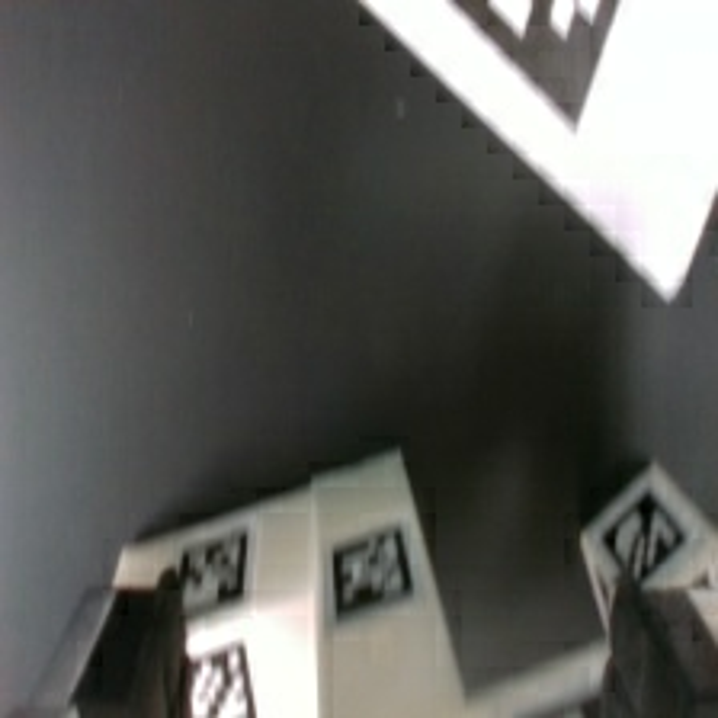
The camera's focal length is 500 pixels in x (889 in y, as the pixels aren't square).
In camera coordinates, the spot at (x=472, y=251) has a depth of 0.16 metres.
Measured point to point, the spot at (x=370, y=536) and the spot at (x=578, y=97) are 0.10 metres apart.
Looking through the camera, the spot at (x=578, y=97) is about 0.16 metres away.
